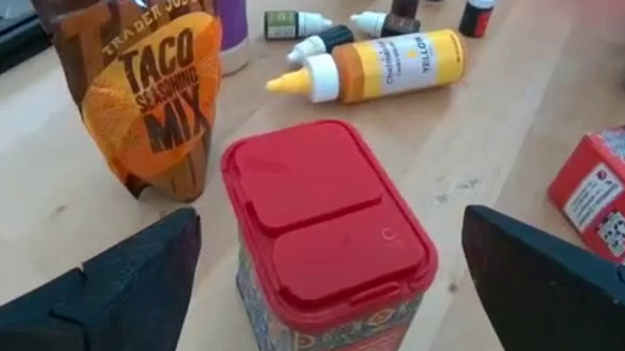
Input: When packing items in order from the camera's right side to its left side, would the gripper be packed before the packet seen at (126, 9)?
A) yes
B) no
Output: A) yes
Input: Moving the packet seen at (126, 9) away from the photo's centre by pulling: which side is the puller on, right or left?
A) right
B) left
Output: B) left
